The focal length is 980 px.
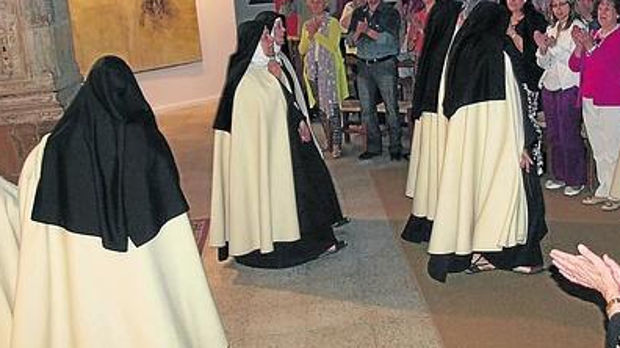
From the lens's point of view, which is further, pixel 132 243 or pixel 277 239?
pixel 277 239

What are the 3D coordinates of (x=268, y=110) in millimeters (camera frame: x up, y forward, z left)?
(439, 6890, 285)

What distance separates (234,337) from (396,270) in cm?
144

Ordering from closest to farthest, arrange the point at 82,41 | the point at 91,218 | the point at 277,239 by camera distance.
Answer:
the point at 91,218
the point at 277,239
the point at 82,41

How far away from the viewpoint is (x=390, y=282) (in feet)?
21.6

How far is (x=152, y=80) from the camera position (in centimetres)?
1472

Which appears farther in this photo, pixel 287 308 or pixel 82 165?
pixel 287 308

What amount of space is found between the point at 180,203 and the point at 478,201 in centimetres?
247

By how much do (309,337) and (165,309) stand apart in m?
1.48

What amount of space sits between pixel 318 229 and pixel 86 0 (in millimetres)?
7435

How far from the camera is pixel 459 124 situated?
6355 millimetres

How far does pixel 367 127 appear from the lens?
10.5 metres

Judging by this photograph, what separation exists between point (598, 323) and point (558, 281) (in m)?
0.75

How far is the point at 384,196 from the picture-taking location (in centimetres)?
895

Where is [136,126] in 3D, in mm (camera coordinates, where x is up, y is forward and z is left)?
(213, 4513, 776)

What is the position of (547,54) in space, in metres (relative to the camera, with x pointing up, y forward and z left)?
(1.02, 8.29, -2.02)

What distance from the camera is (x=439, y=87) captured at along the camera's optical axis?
6.76 m

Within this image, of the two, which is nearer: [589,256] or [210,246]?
[589,256]

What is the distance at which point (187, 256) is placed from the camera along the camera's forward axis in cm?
464

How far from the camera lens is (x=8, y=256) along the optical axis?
184 inches

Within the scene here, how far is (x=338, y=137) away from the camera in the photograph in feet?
35.4

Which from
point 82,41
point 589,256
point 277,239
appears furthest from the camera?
point 82,41

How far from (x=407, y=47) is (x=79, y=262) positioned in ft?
22.8
